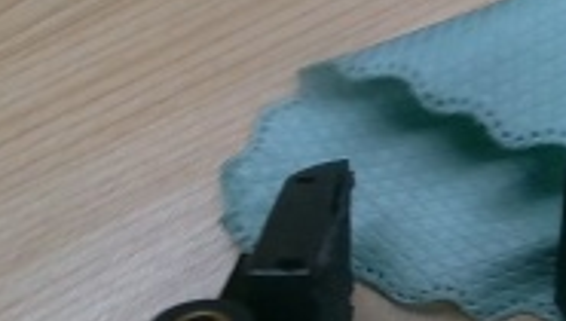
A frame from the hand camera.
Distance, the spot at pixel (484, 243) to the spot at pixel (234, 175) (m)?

0.046

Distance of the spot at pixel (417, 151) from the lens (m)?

0.102

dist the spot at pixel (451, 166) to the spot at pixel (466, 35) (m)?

0.021

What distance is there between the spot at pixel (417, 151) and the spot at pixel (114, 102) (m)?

0.061

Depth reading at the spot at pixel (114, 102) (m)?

0.132

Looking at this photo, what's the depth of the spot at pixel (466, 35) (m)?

0.102

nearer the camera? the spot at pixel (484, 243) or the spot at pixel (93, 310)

spot at pixel (484, 243)

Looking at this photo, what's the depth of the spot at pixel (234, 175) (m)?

0.118

